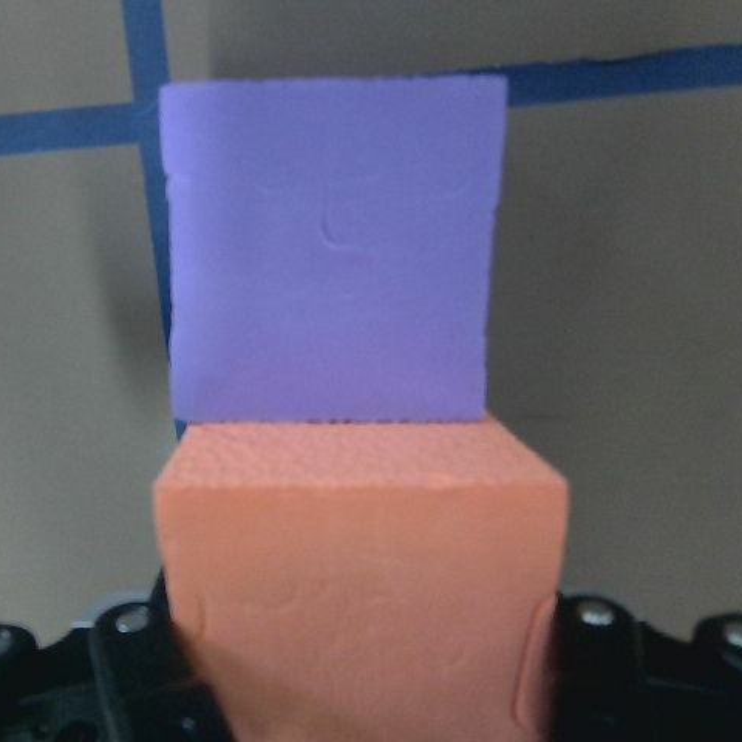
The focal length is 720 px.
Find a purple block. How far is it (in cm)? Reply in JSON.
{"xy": [334, 249], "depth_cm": 12.5}
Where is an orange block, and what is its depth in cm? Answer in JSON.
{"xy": [357, 574], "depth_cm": 10.3}
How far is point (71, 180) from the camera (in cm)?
18.7
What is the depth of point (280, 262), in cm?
12.6
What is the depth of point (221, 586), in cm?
10.4
